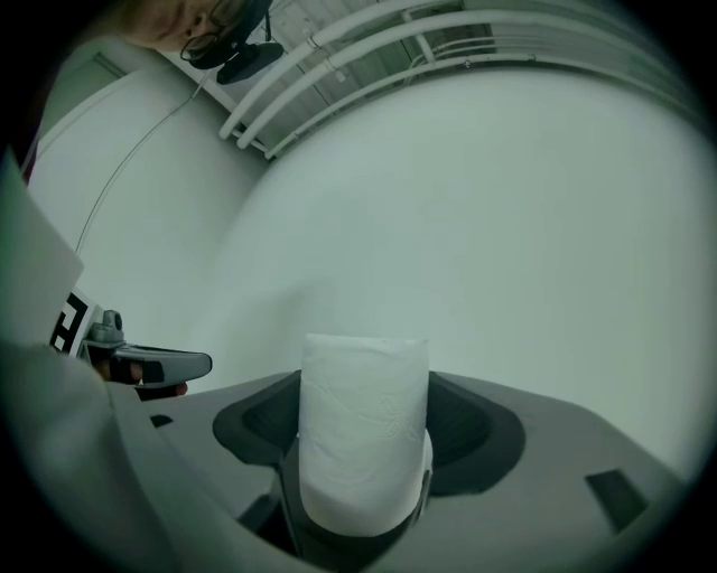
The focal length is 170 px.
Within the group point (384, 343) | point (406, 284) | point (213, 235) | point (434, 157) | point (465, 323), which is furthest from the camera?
point (213, 235)

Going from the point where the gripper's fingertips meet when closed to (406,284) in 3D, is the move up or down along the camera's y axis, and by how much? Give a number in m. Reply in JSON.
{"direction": "up", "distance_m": 0.054}

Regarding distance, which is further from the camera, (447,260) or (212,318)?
(212,318)

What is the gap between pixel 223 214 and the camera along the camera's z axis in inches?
39.11

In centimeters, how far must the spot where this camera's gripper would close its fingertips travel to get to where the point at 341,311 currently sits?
12.4

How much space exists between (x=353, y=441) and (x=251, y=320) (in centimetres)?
36.3

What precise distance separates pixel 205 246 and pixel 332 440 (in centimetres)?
133.6

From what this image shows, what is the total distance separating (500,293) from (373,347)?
0.495ft

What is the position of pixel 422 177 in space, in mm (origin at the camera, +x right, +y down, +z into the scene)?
(111, -192, 260)

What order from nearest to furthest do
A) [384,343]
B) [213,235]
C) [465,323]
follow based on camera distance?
[384,343] < [465,323] < [213,235]

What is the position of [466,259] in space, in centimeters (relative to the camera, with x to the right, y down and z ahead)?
(12.1, -3.0, 17.3)

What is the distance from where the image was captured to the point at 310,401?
0.07 m

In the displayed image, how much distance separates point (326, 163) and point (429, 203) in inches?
18.46

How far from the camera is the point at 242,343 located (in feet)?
1.06

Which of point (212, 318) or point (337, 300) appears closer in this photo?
point (337, 300)

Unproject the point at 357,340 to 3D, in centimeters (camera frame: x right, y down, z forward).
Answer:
(-0.1, 2.7, 7.9)

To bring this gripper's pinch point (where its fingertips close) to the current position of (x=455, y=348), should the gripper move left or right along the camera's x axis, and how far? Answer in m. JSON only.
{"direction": "right", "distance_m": 0.098}

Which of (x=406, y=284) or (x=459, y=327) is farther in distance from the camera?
(x=406, y=284)

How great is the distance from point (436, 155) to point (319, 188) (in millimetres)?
315

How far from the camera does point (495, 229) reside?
0.546 feet

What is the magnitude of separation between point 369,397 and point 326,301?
18.8cm

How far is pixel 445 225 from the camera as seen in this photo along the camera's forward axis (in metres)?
0.20

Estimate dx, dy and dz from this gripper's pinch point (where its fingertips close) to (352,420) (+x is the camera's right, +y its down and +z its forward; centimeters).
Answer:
(0.3, 0.9, -4.1)

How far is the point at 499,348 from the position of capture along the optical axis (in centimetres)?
12.5

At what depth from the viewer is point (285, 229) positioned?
425mm

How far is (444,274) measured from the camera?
0.18 m

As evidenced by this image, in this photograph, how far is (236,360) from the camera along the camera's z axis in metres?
0.31
